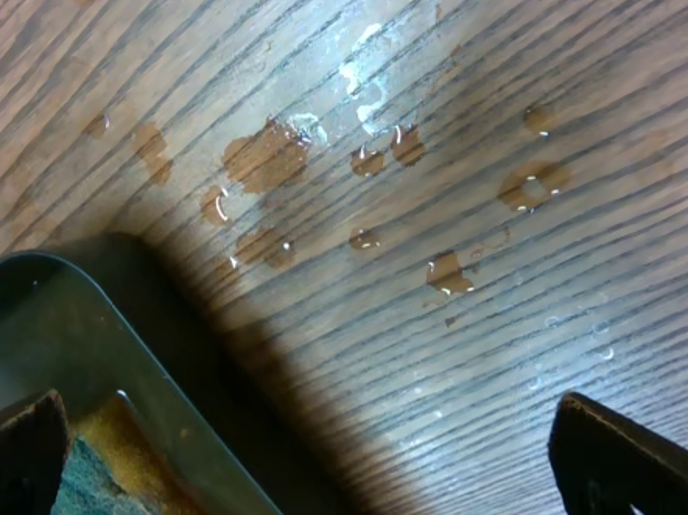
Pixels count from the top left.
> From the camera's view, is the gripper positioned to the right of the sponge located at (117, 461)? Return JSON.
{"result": true}
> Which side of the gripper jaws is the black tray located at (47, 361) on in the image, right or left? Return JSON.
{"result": "left"}
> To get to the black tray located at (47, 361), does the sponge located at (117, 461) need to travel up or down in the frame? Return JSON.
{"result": "up"}
